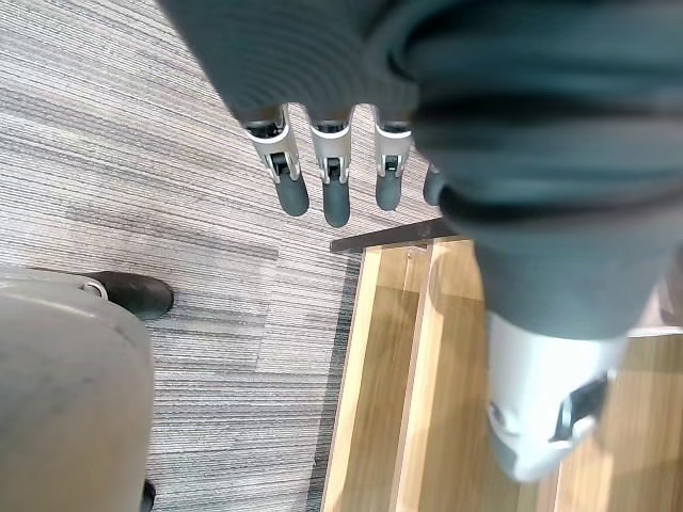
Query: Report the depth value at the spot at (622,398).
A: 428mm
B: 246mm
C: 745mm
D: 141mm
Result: B
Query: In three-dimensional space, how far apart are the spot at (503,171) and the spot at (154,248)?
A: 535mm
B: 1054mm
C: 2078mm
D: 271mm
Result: A
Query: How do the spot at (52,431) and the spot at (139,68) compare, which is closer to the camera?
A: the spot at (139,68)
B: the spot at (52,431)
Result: B
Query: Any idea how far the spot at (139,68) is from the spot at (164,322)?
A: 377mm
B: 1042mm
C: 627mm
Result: A
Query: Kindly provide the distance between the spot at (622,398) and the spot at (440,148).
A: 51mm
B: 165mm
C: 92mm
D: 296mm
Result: D
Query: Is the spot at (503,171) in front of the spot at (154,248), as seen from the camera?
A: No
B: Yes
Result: B
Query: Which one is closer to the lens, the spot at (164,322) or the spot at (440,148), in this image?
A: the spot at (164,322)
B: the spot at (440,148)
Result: B
